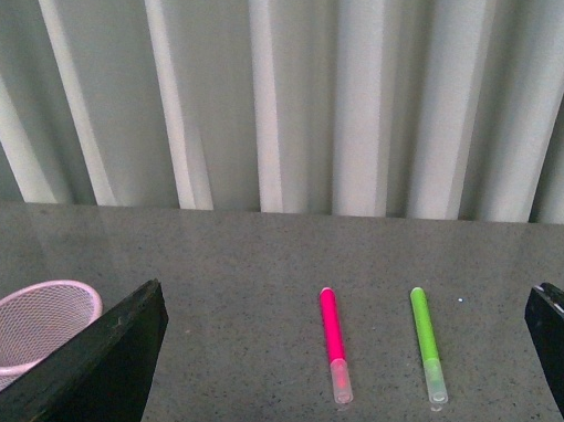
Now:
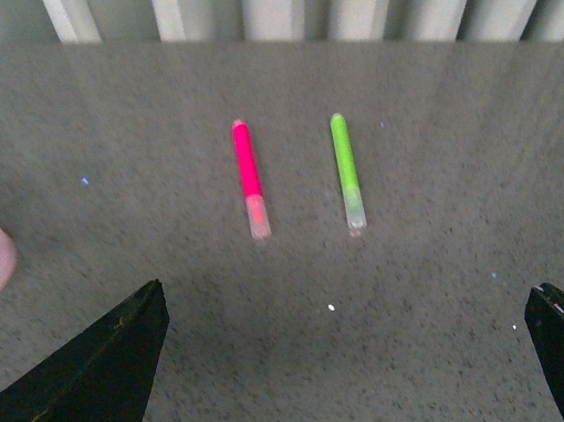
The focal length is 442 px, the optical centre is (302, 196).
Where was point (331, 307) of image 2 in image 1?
out of view
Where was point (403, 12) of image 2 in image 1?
[476, 196]
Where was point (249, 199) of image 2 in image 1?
[333, 363]
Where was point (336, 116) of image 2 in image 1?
[416, 288]
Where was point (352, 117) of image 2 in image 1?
[431, 290]
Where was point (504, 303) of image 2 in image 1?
out of view
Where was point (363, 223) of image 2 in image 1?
[444, 399]
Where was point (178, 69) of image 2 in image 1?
[275, 236]
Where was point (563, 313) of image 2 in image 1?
on the gripper
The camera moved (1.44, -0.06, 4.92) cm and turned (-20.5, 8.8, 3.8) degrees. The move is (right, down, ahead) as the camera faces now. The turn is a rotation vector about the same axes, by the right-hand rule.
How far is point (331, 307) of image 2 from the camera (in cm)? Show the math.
Same point in image 1: out of view, so can't triangulate
Depth ~ 32.0 cm
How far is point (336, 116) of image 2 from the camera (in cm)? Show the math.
Same point in image 1: (416, 288)
Lens distortion: small
With the camera's turn undone = (416, 288) rotated by (20.5, -8.8, -3.8) degrees = (345, 122)
Shift in x = 345 - 336 = 9 px, too small to triangulate
Depth ~ 43.5 cm
